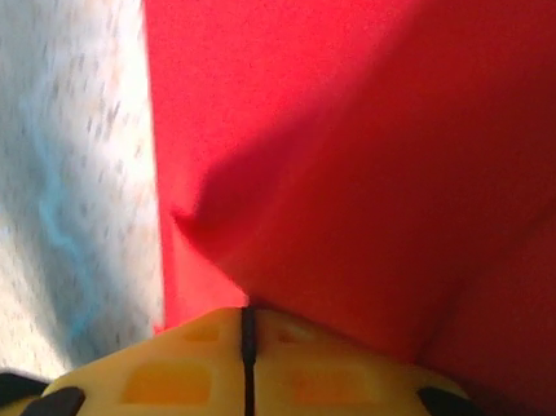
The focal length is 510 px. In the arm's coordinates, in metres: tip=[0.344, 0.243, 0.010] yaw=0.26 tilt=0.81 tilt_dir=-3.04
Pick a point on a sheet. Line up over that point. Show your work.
Sheet: pixel (344, 51)
Spot straight below the gripper: (259, 327)
Gap right in the image ~ 0.017 m
Gap up in the image ~ 0.053 m
Image right, in the arm's axes = (cos(yaw), sin(yaw)) = (cos(0.26), sin(0.26)) = (0.966, 0.257)
Image up, in the arm's axes = (-sin(yaw), cos(yaw)) = (-0.257, 0.966)
Move = gap right * image right + gap up * image up = 0.017 * (0.966, 0.257) + 0.053 * (-0.257, 0.966) = (0.003, 0.056) m
Goal = tip + move = (0.344, 0.243) + (0.003, 0.056) = (0.347, 0.299) m
Length of the move = sqrt(0.003**2 + 0.056**2) = 0.056 m
Lined up to begin with (within 0.02 m)? 0.056 >= 0.02, so no
